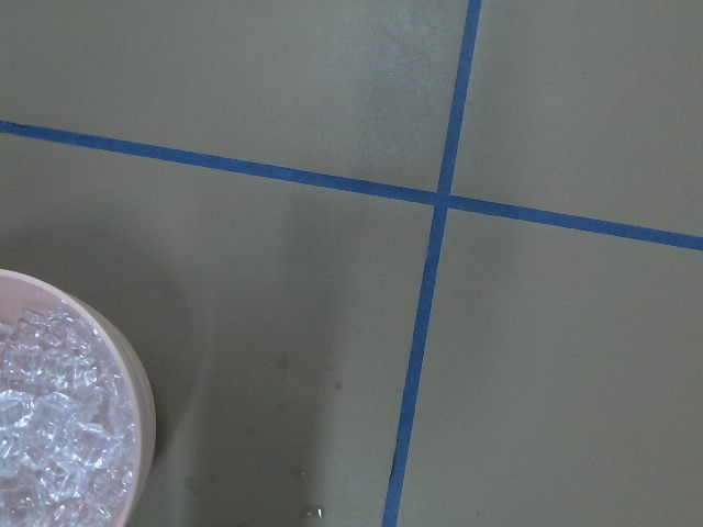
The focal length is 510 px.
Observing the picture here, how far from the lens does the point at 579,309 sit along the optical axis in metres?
0.37

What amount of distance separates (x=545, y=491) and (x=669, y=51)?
0.35 m

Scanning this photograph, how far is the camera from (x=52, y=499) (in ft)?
1.05

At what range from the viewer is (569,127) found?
38.9cm

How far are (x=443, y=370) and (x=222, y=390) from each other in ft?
0.53

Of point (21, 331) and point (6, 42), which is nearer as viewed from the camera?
point (21, 331)

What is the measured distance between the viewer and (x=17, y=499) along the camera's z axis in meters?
0.32

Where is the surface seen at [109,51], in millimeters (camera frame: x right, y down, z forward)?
(-194, -168, 403)

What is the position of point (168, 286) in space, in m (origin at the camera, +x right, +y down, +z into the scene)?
(-0.138, 0.018, 0.380)

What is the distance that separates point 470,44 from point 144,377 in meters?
0.34

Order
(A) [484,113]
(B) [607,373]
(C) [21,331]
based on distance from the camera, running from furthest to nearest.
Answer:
(A) [484,113], (B) [607,373], (C) [21,331]

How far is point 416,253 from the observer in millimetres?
380

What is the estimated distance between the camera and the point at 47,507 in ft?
1.05

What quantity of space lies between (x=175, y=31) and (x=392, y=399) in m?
0.33

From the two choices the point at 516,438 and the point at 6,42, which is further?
the point at 6,42

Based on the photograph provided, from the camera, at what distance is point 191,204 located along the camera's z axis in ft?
1.27

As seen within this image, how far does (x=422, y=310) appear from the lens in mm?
375

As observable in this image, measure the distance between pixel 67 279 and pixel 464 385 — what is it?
12.03 inches

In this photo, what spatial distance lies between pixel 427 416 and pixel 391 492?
0.193ft

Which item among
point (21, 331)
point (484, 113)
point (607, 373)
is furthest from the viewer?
point (484, 113)

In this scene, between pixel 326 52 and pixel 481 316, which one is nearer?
pixel 481 316

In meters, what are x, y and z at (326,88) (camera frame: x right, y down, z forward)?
(-0.020, -0.135, 0.396)

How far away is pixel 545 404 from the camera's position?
366mm
